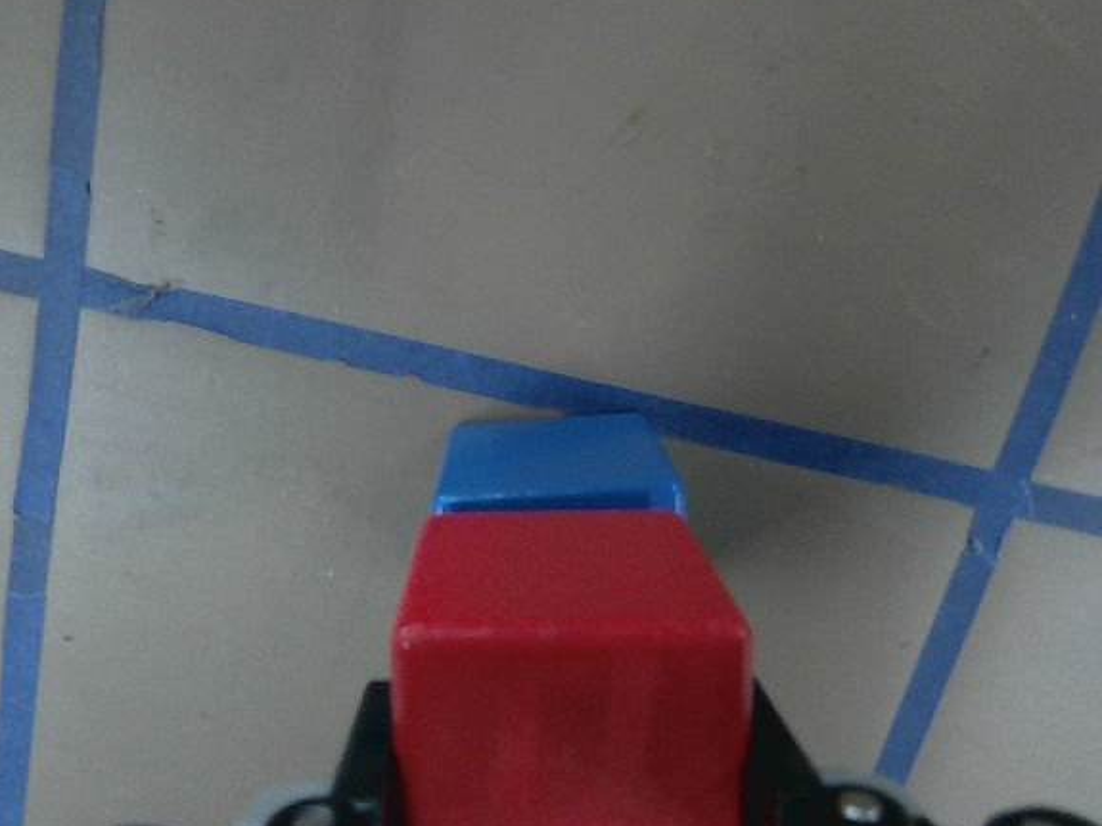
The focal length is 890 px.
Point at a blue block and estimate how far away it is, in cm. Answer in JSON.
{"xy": [556, 468], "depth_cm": 18.5}
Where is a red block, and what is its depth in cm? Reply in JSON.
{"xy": [575, 673], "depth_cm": 12.5}
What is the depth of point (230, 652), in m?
0.240
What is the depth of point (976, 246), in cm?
20.9
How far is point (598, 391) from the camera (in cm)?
21.9
